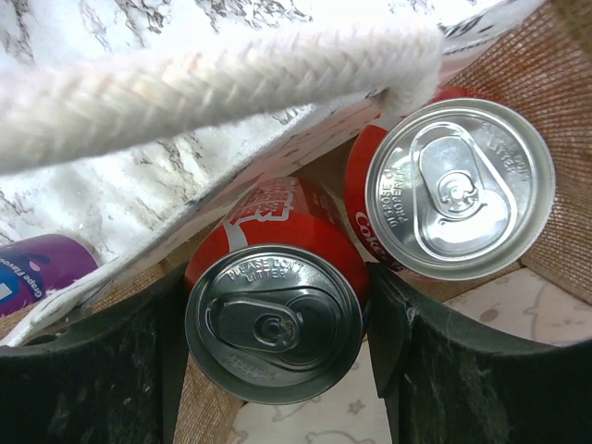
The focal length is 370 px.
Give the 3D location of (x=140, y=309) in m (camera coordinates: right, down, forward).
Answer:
(-0.041, 0.022, 0.093)

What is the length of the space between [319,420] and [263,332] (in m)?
0.108

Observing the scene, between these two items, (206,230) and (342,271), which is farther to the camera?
(206,230)

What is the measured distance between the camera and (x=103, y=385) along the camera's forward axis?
6.9 cm

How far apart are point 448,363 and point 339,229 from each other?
0.213ft

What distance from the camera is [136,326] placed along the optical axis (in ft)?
0.281

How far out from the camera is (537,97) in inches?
4.62

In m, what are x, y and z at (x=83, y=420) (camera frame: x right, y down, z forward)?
(-0.038, 0.035, 0.064)

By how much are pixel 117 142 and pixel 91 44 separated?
0.241m

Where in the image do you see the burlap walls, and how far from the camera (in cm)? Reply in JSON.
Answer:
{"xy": [546, 84], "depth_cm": 10.9}

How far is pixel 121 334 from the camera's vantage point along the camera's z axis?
0.079 m

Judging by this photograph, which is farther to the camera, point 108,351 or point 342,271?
point 342,271

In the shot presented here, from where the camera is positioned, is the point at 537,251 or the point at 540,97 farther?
the point at 537,251

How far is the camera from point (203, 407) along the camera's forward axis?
7.11 inches

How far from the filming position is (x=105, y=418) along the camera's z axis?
0.231ft

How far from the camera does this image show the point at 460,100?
10.2 centimetres

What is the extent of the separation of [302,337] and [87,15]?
23.9 cm

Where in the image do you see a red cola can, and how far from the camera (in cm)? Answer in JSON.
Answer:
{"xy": [273, 320], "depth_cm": 10.9}

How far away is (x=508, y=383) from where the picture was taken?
0.165ft
